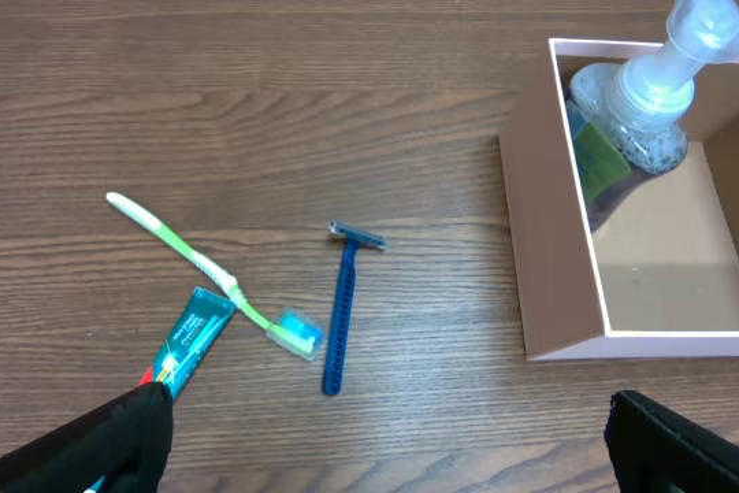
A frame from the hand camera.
From the current fingertip position, the bottle is reached by moving 13.4 cm to the right, 3.9 cm up and 19.1 cm forward.
